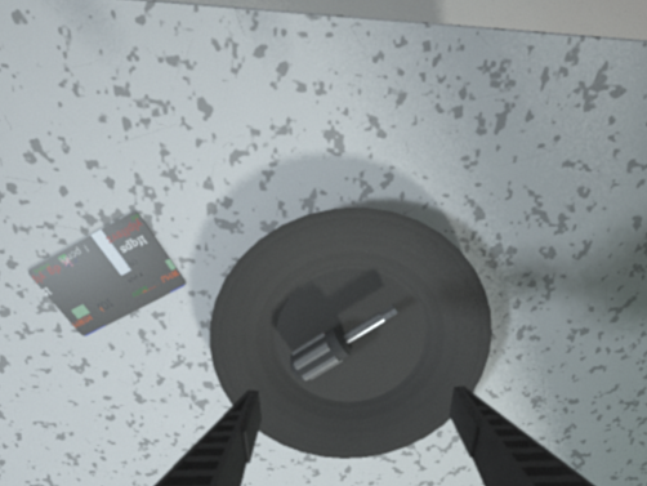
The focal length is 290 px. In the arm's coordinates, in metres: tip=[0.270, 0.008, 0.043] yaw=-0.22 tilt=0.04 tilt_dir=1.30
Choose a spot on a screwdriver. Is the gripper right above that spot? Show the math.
Screwdriver: at (331, 347)
Spot straight below the gripper: (344, 310)
Offset right in the image ≈ -0.009 m
Offset up in the image ≈ -0.016 m
Image right, in the arm's axes = (cos(yaw), sin(yaw)) = (cos(-0.22), sin(-0.22)) = (0.976, -0.218)
Image up, in the arm's axes = (-sin(yaw), cos(yaw)) = (0.218, 0.976)
Move = offset right × image right + offset up × image up = -0.009 × (0.976, -0.218) + (-0.016) × (0.218, 0.976) = (-0.012, -0.014) m
New position = tip + move = (0.270, 0.008) + (-0.012, -0.014) = (0.258, -0.006) m
Length of the move = √((-0.012)² + (-0.014)²) = 0.018 m
Lined up (within 0.02 m)? 0.018 < 0.02, so yes
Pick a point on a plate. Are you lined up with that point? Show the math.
Plate: at (342, 291)
Spot straight below the gripper: (344, 310)
Offset right in the image ≈ -0.002 m
Offset up in the image ≈ 0.014 m
Image right, in the arm's axes = (cos(yaw), sin(yaw)) = (cos(-0.22), sin(-0.22)) = (0.976, -0.218)
Image up, in the arm's axes = (-sin(yaw), cos(yaw)) = (0.218, 0.976)
Move = offset right × image right + offset up × image up = -0.002 × (0.976, -0.218) + 0.014 × (0.218, 0.976) = (0.001, 0.014) m
New position = tip + move = (0.270, 0.008) + (0.001, 0.014) = (0.271, 0.022) m
Length of the move = √(0.001² + 0.014²) = 0.014 m
Lined up (within 0.02 m)? 0.014 < 0.02, so yes
